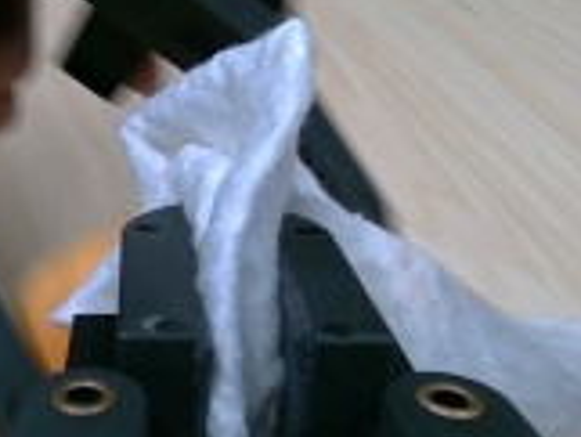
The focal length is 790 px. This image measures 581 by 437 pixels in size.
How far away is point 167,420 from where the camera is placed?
0.074 metres

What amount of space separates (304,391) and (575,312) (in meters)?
0.219

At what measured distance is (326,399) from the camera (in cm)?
7.4

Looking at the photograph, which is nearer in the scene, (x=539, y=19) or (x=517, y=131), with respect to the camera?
(x=517, y=131)

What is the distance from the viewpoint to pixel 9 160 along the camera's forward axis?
0.963ft

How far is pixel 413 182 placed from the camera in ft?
1.020

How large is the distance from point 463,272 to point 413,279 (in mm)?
167

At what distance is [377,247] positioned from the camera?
0.122 m

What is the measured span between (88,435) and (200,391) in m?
0.019

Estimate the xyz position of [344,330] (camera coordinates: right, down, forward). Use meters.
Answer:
(0.005, 0.011, 0.077)

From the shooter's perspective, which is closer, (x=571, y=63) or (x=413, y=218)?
(x=413, y=218)

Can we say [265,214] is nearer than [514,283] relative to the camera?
Yes

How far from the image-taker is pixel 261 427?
8.4cm

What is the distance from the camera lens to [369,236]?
0.122 metres

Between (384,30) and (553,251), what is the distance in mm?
142

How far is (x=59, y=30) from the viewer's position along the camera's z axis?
36.1 cm

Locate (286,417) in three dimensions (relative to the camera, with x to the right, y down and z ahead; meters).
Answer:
(-0.001, 0.020, 0.081)

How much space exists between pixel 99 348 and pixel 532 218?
0.242 metres

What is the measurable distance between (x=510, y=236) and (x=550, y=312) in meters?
0.034

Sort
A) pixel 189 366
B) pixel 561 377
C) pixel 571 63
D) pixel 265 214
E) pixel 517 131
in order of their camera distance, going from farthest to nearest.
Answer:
pixel 571 63, pixel 517 131, pixel 561 377, pixel 265 214, pixel 189 366

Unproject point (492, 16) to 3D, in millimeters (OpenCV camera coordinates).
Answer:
(94, -97, 400)

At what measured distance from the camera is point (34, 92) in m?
0.325

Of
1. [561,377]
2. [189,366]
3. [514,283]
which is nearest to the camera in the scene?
[189,366]
